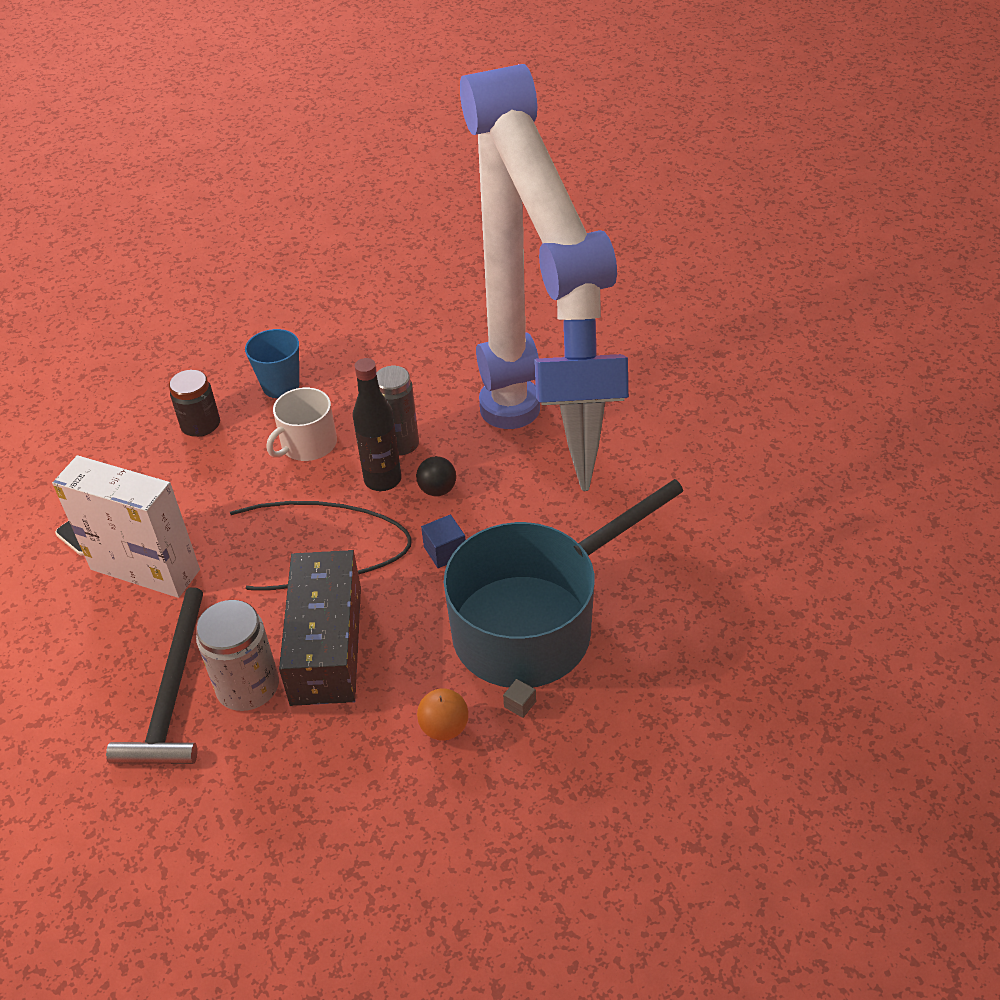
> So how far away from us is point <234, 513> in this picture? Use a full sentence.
From where the picture was taken, point <234, 513> is about 1.83 m away.
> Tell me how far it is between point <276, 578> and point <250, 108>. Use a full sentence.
The distance from point <276, 578> to point <250, 108> is 1.41 m.
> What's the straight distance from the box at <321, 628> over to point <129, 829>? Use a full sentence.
The real-world distance between the box at <321, 628> and point <129, 829> is approximately 0.34 m.
